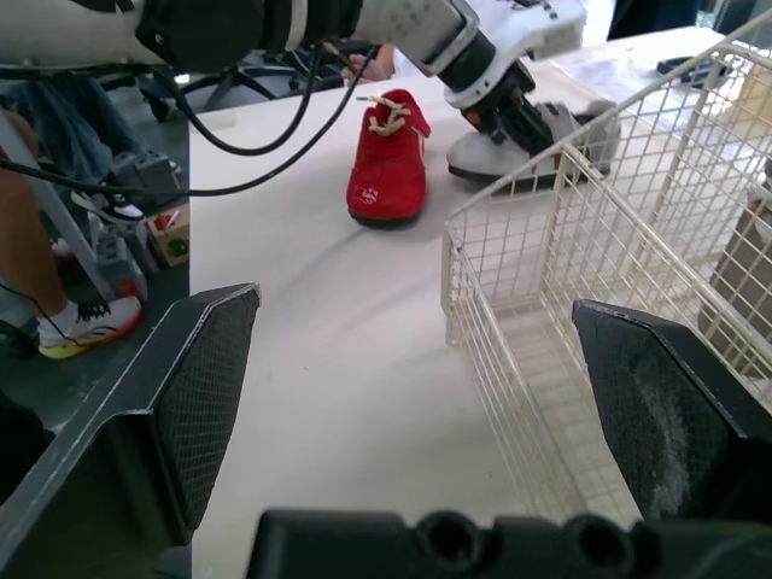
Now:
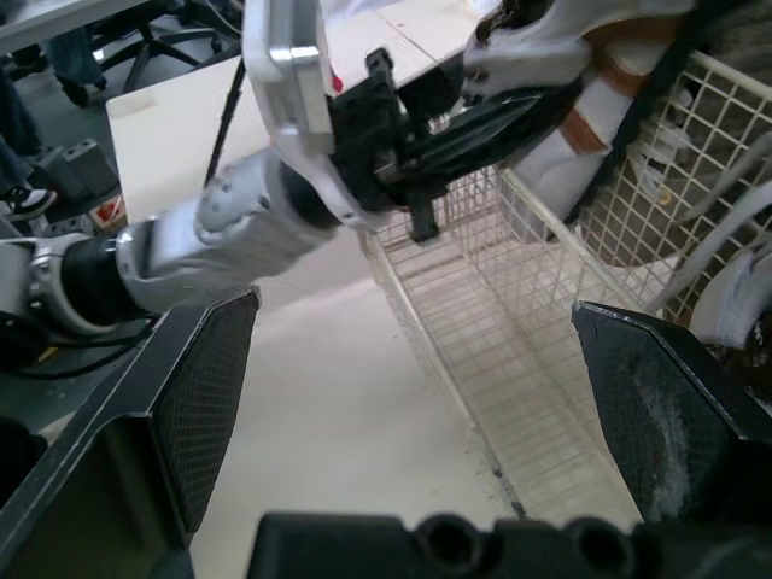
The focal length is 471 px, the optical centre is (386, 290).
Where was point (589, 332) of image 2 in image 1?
on the gripper
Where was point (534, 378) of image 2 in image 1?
hidden
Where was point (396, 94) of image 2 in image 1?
moved
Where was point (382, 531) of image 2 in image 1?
on the gripper
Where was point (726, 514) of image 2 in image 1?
on the gripper
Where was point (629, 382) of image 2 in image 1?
on the gripper
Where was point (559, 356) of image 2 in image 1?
hidden
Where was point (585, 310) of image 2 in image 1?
on the gripper
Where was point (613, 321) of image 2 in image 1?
on the gripper
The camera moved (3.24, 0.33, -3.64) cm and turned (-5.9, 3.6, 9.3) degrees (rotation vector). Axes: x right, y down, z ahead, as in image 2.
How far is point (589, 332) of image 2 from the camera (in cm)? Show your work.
Match in image 1: it moves with the camera, so can't triangulate
Estimated depth: about 9.7 cm
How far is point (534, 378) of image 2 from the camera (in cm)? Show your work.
Match in image 1: hidden, so can't triangulate
Estimated depth: about 27.9 cm
